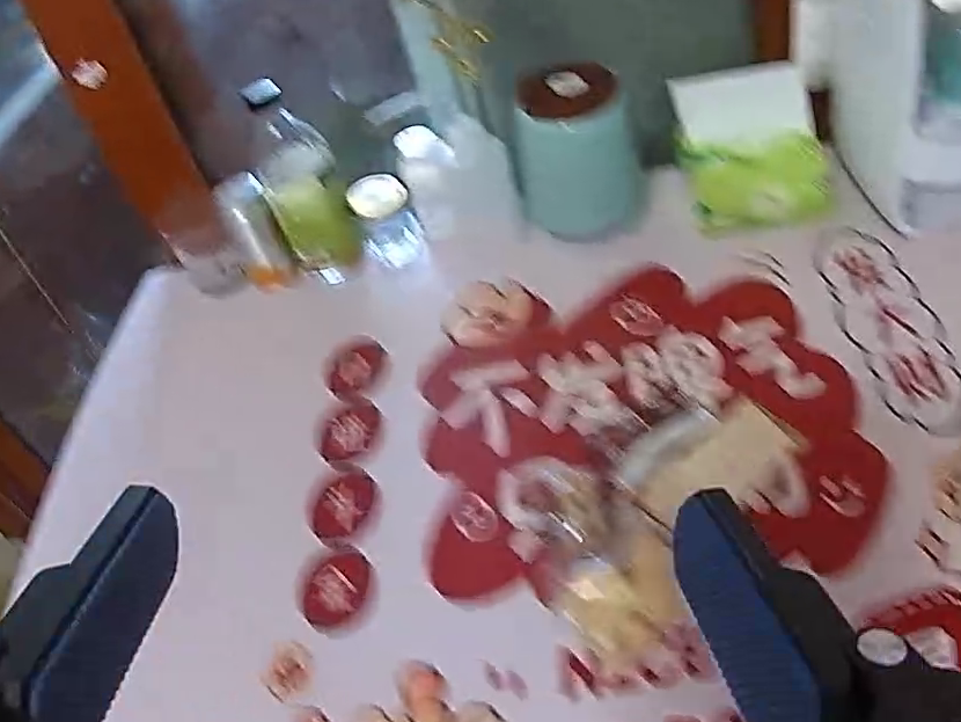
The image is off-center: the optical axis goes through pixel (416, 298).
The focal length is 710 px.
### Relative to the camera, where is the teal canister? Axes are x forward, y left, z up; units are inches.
(22.3, -5.1, 5.5)

